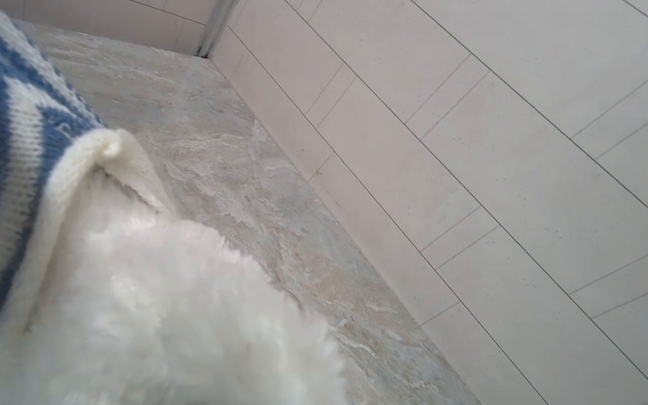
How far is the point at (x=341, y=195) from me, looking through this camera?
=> 712 mm
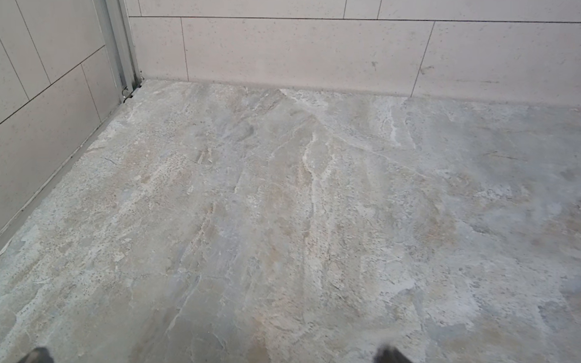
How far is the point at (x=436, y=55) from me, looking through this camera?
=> 444 mm
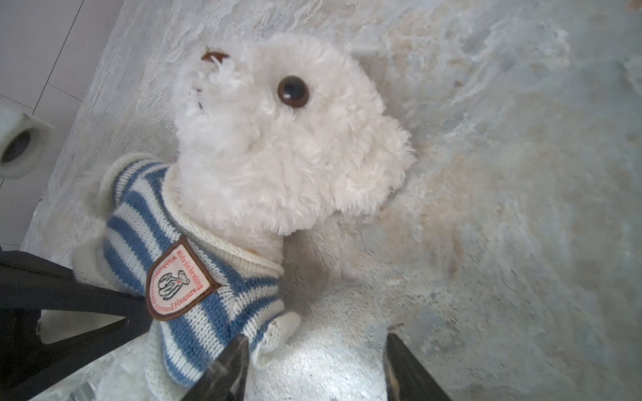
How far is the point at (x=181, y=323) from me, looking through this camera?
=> 110 mm
